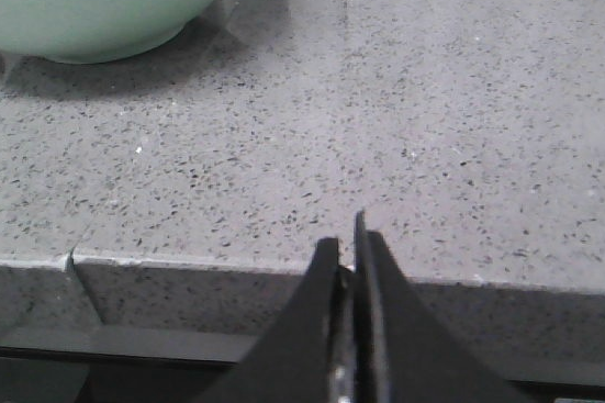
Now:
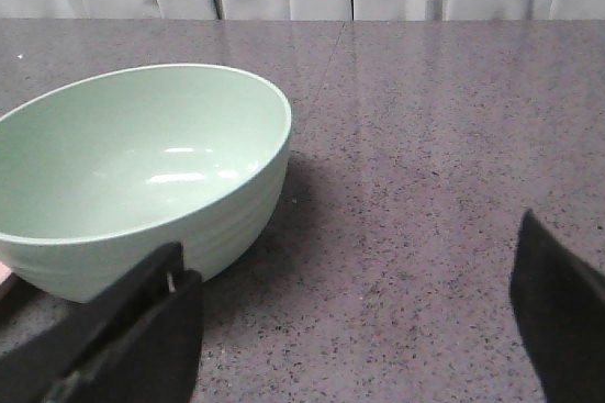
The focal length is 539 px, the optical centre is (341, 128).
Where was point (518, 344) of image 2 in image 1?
[527, 86]
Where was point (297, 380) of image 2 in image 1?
[261, 122]
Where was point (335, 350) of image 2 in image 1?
[308, 99]
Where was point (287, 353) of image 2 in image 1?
[251, 102]
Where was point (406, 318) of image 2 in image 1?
[393, 73]
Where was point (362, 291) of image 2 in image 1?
[342, 55]
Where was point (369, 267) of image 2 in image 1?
[351, 37]
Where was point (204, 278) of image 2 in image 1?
[149, 21]
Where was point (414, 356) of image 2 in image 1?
[402, 100]
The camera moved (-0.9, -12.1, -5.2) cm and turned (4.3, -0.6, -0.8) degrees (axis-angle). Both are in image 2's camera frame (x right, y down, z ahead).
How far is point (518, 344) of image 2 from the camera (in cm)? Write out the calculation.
Same point in image 1: (527, 86)
Lens distortion: small
Corrected for the turn = (527, 86) rotated by (-4.3, 0.6, 0.8) degrees = (533, 129)
Parallax in y = 129 − 344 = -215 px
Pixels from centre = 129 − 128 = 1 px
Depth = (focal length × move down − pixels from centre × move ahead) / parallax = (539 × (-12.1) − 1 × (-5.2)) / (-215) = (-6521.9 − (-5.2)) / (-215) = -6516.7 / (-215) = 30.3 cm
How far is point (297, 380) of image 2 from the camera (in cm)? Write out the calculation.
Same point in image 1: (261, 122)
Lens distortion: small
Corrected for the turn = (261, 122) rotated by (-4.3, 0.6, 0.8) degrees = (266, 161)
Parallax in y = 161 − 380 = -219 px
Pixels from centre = 161 − 128 = 33 px
Depth = (focal length × move down − pixels from centre × move ahead) / parallax = (539 × (-12.1) − 33 × (-5.2)) / (-219) = (-6521.9 − (-171.6)) / (-219) = -6350.3 / (-219) = 29.0 cm
